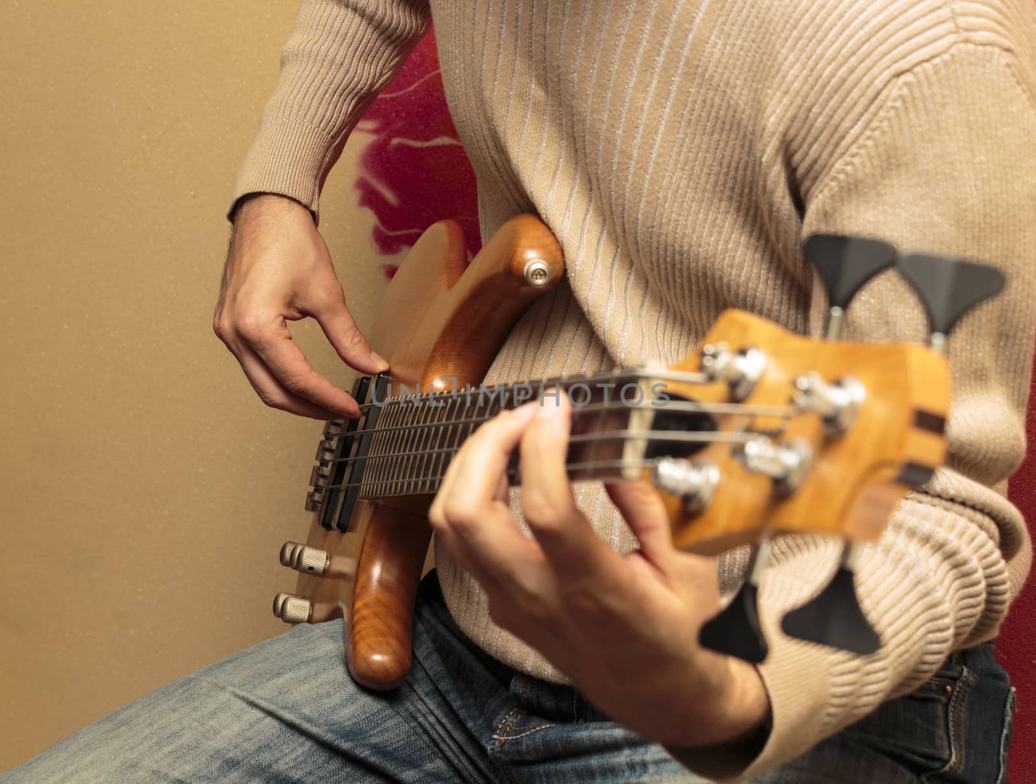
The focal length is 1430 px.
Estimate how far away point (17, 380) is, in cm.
153.7
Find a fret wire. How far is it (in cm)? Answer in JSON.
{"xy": [414, 442], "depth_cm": 87.5}
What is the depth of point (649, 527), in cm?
64.8
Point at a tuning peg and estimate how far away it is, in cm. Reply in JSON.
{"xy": [741, 616], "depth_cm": 60.5}
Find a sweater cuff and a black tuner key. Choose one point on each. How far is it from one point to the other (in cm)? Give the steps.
Sweater cuff: at (286, 164), depth ~ 110.5 cm
Black tuner key: at (949, 287), depth ~ 59.4 cm
Gap in the image plane ~ 38.3 cm
Depth gap = 110.5 - 59.4 = 51.1 cm
Straight-line distance = sqrt(gap in the image plane**2 + depth gap**2) = sqrt(38.3**2 + 51.1**2) = 63.9 cm
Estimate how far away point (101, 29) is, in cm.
145.8
